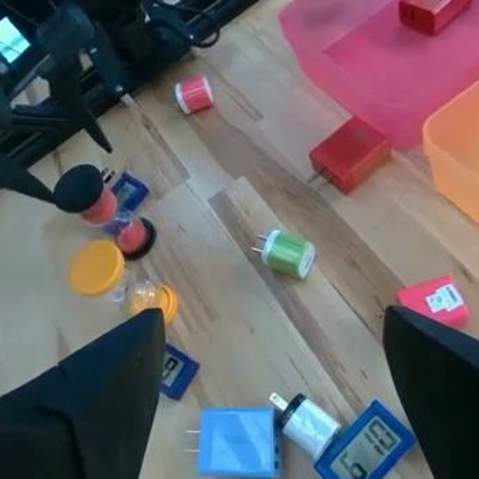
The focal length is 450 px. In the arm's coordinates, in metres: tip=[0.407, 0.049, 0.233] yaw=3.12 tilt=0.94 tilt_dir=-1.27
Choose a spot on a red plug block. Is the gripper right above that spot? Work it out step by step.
Red plug block: at (352, 153)
Spot straight below the gripper: (395, 431)
Error right in the image: about 0.002 m
Error up in the image: about 0.222 m
Image right, in the arm's axes = (cos(yaw), sin(yaw)) = (cos(3.12), sin(3.12)) = (-1.000, 0.022)
Image up, in the arm's axes = (-sin(yaw), cos(yaw)) = (-0.022, -1.000)
Move = error right * image right + error up * image up = 0.002 * (-1.000, 0.022) + 0.222 * (-0.022, -1.000) = (-0.007, -0.222) m
Target = tip + move = (0.407, 0.049) + (-0.007, -0.222) = (0.400, -0.173) m
Distance to move = sqrt((-0.007)^2 + (-0.222)^2) = 0.222 m
Lined up (within 0.02 m)? 0.222 >= 0.02, so no
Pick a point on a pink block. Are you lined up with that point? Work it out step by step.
Pink block: at (434, 299)
Spot straight below the gripper: (395, 431)
Error right in the image: about 0.040 m
Error up in the image: about 0.079 m
Image right, in the arm's axes = (cos(yaw), sin(yaw)) = (cos(3.12), sin(3.12)) = (-1.000, 0.022)
Image up, in the arm's axes = (-sin(yaw), cos(yaw)) = (-0.022, -1.000)
Move = error right * image right + error up * image up = 0.040 * (-1.000, 0.022) + 0.079 * (-0.022, -1.000) = (-0.042, -0.078) m
Target = tip + move = (0.407, 0.049) + (-0.042, -0.078) = (0.365, -0.029) m
Distance to move = sqrt((-0.042)^2 + (-0.078)^2) = 0.089 m
Lined up (within 0.02 m)? 0.089 >= 0.02, so no
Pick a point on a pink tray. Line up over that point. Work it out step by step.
Pink tray: at (391, 70)
Spot straight below the gripper: (395, 431)
Error right in the image: about 0.051 m
Error up in the image: about 0.334 m
Image right, in the arm's axes = (cos(yaw), sin(yaw)) = (cos(3.12), sin(3.12)) = (-1.000, 0.022)
Image up, in the arm's axes = (-sin(yaw), cos(yaw)) = (-0.022, -1.000)
Move = error right * image right + error up * image up = 0.051 * (-1.000, 0.022) + 0.334 * (-0.022, -1.000) = (-0.058, -0.333) m
Target = tip + move = (0.407, 0.049) + (-0.058, -0.333) = (0.349, -0.284) m
Distance to move = sqrt((-0.058)^2 + (-0.333)^2) = 0.338 m
Lined up to begin with (within 0.02 m)? 0.338 >= 0.02, so no
